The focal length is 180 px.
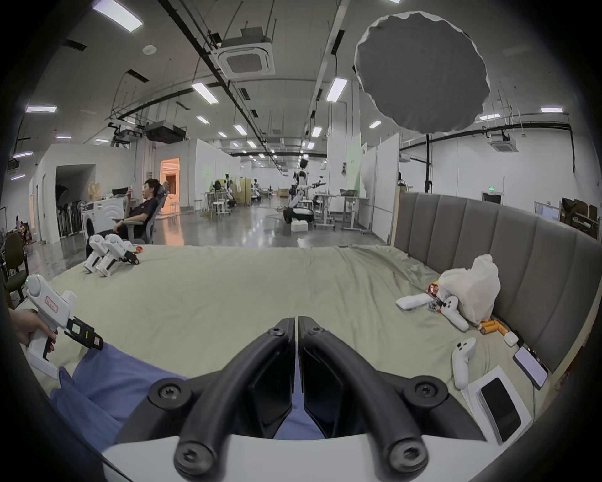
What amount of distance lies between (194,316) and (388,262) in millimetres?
780

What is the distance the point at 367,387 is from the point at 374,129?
804.3 centimetres

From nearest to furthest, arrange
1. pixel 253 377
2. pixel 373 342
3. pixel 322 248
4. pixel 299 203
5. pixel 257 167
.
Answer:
pixel 253 377 < pixel 373 342 < pixel 322 248 < pixel 299 203 < pixel 257 167

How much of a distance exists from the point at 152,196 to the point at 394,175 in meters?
3.187

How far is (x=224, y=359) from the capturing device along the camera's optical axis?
0.935 ft

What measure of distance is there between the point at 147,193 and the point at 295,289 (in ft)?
6.618

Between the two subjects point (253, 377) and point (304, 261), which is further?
point (304, 261)

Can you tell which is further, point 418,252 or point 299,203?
point 299,203

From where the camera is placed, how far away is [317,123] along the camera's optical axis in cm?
605.8

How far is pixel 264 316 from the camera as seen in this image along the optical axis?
43.3 centimetres

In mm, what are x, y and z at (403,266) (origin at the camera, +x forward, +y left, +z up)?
(703, -452, -112)

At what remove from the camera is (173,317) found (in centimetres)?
37.1

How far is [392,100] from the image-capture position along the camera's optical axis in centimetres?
76.9

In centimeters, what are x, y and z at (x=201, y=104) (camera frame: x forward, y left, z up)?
(470.7, 378.3, 516.4)

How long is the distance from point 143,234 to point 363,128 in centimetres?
747.4

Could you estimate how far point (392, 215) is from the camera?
2.444 meters

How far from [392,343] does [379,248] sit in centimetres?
71.1

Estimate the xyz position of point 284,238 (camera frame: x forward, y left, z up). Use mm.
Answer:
(3090, 298, 62)

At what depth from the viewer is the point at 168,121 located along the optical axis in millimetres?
4565

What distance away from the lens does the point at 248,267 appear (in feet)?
2.352

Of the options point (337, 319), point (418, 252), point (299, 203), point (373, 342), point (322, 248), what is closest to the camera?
point (373, 342)

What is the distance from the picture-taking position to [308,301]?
50.4cm

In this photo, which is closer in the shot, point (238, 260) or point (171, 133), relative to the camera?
point (238, 260)
